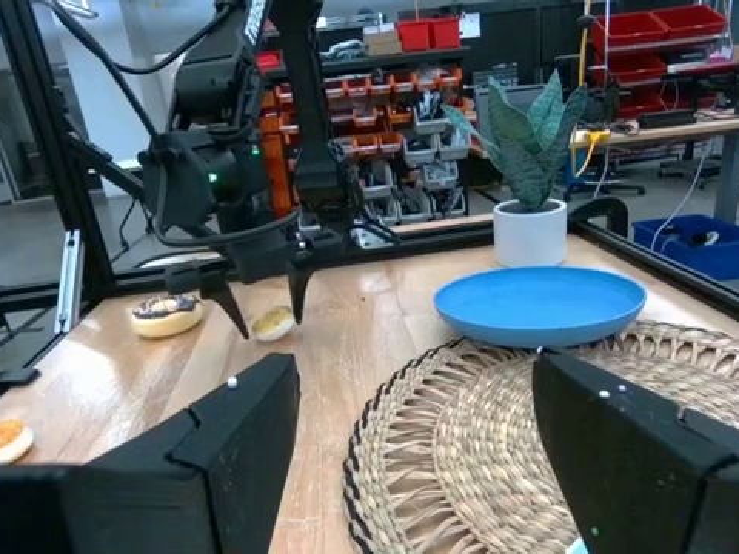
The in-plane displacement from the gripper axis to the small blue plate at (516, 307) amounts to 14.4 cm to the right and 15.4 cm down.
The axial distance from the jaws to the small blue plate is 38.4 cm.
